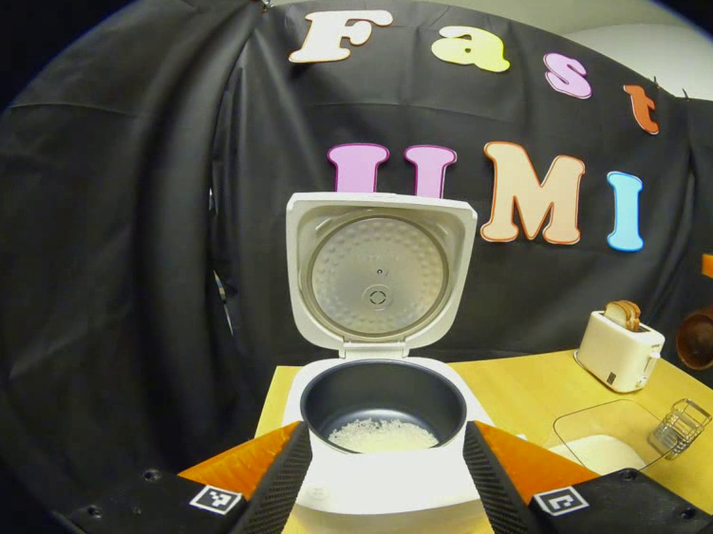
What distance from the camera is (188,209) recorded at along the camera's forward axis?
0.551m

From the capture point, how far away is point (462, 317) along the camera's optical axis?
756 millimetres

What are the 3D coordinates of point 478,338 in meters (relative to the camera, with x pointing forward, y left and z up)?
(0.767, -0.338, -0.221)

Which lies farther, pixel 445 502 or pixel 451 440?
pixel 451 440

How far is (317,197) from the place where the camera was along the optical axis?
1.067 ft

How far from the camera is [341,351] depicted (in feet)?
1.338

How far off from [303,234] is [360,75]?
0.604 metres

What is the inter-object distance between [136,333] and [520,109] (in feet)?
3.380

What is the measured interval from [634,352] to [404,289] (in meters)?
0.536

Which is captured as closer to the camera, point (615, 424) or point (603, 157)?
point (615, 424)

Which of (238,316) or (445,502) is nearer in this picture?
(445,502)

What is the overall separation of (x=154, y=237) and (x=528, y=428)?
0.798 metres

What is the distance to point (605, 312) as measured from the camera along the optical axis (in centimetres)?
54.8

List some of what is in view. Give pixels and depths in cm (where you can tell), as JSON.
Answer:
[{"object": "clear dish", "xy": [586, 419]}, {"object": "small wire holder", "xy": [681, 426]}, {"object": "rice cooker", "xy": [384, 481], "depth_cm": 17.6}, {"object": "table", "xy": [524, 386], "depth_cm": 53.2}, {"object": "toaster", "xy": [619, 350], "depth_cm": 44.8}]

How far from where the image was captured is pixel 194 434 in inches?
20.96

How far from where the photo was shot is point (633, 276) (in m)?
0.636

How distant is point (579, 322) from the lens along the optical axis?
71.2 centimetres

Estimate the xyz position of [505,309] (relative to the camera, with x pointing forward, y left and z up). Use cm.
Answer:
(74.2, -40.4, -12.6)
